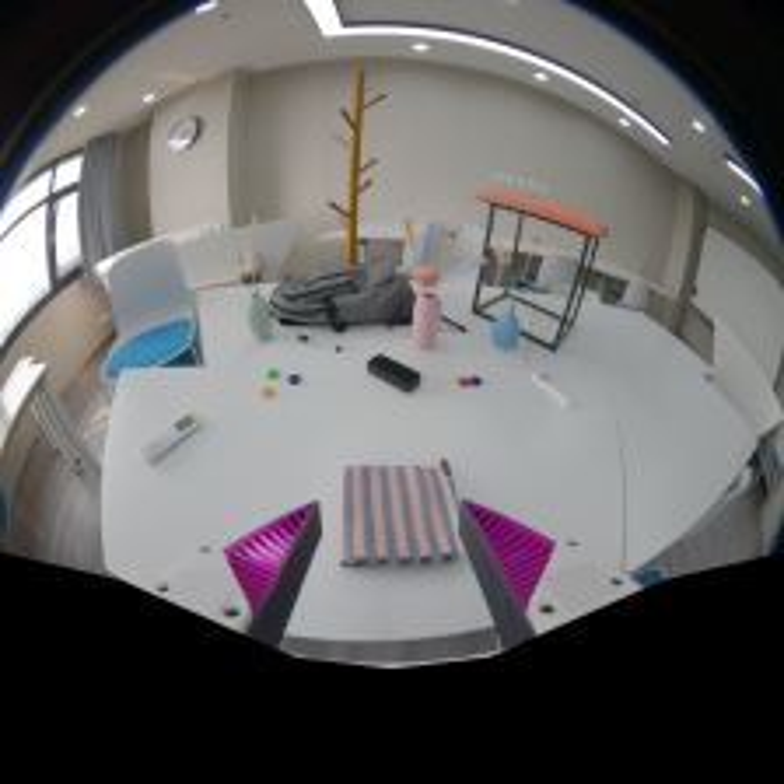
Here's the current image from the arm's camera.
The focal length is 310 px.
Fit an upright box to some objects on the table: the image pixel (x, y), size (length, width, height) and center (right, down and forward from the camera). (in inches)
1. striped folded cloth: [390, 512], [7.0, 6.8, 1.0], [0.5, 7.5, 17.9] in

